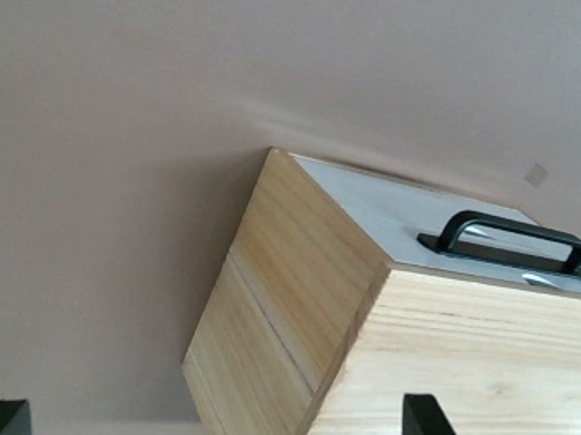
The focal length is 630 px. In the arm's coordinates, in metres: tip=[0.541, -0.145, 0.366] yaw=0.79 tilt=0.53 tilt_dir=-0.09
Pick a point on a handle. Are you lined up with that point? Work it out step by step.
Handle: pixel (507, 241)
Where the gripper would land: (70, 38)
Offset right in the picture ~ 0.329 m
Offset up in the picture ~ -0.184 m
Picture right, in the arm's axes = (cos(yaw), sin(yaw)) = (cos(0.79), sin(0.79)) = (0.704, 0.710)
Picture up, in the arm's axes = (-sin(yaw), cos(yaw)) = (-0.710, 0.704)
Move = offset right * picture right + offset up * picture up = 0.329 * (0.704, 0.710) + (-0.184) * (-0.710, 0.704) = (0.362, 0.104) m
Goal = tip + move = (0.541, -0.145) + (0.362, 0.104) = (0.903, -0.041) m
Distance to move = sqrt(0.362**2 + 0.104**2) = 0.377 m
Lined up (within 0.02 m)? 0.377 >= 0.02, so no
